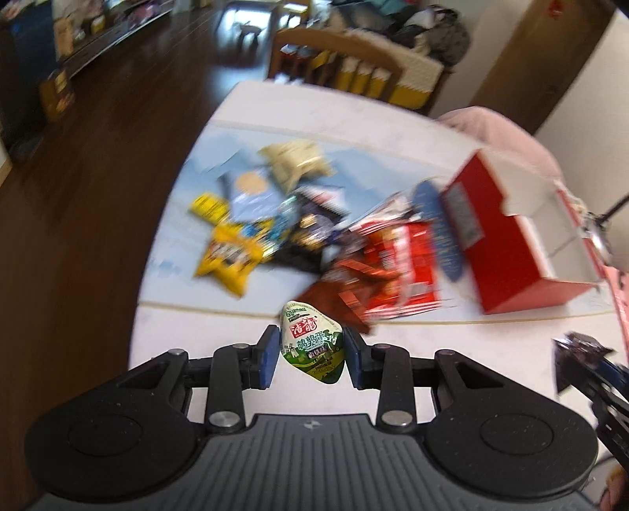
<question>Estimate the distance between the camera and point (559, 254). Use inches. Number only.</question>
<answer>16.7</answer>
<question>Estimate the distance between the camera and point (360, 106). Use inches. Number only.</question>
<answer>20.7</answer>
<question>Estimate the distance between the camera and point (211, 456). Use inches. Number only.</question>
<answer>1.8</answer>
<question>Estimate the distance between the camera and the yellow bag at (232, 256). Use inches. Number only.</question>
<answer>10.5</answer>
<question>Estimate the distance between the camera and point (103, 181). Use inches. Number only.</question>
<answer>44.5</answer>
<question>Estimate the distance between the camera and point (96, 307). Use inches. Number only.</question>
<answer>34.0</answer>
